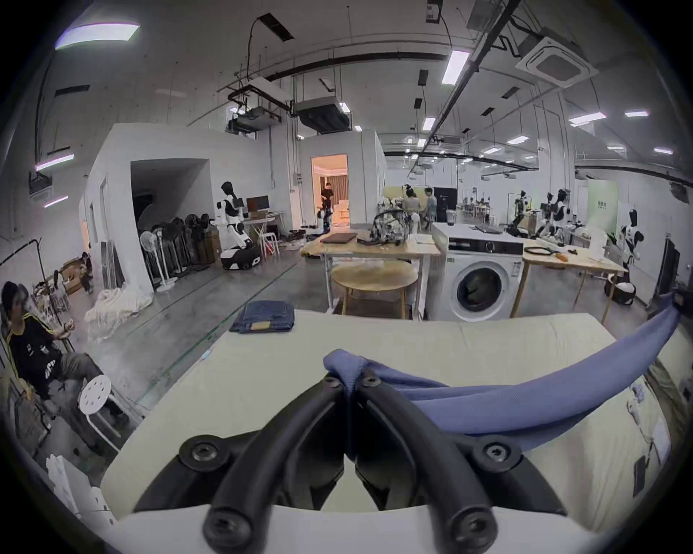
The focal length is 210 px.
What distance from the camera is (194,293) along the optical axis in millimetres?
2581

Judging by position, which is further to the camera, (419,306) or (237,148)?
(237,148)

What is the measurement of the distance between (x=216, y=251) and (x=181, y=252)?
0.932m

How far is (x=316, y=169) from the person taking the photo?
605.6 cm

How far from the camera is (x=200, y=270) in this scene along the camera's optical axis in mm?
3526

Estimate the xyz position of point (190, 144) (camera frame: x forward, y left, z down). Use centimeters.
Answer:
(283.9, 322.8, -275.7)

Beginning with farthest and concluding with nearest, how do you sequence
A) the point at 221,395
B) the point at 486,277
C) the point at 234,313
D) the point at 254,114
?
the point at 254,114, the point at 234,313, the point at 486,277, the point at 221,395

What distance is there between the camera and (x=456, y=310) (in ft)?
4.387

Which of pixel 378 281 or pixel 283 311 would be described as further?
pixel 378 281

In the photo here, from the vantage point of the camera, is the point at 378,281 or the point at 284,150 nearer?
the point at 378,281

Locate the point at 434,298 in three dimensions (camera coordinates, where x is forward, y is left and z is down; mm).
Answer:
(1451, -659, 160)

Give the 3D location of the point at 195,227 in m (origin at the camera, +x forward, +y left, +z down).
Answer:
(3.424, 3.132, -1.030)

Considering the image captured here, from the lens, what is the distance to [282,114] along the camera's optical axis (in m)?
4.450

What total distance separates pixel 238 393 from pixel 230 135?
19.003 feet

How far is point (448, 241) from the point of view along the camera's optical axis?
1169 millimetres

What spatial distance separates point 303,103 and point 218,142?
221.3cm

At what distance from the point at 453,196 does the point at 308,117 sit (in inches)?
221.52

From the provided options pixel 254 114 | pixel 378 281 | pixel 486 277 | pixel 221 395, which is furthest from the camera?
pixel 254 114

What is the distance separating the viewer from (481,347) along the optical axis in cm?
64.8

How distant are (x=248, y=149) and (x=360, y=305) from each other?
537.8 centimetres

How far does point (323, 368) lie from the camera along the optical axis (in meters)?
0.628

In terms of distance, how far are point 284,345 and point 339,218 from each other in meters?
6.173

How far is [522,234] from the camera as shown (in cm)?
456.5
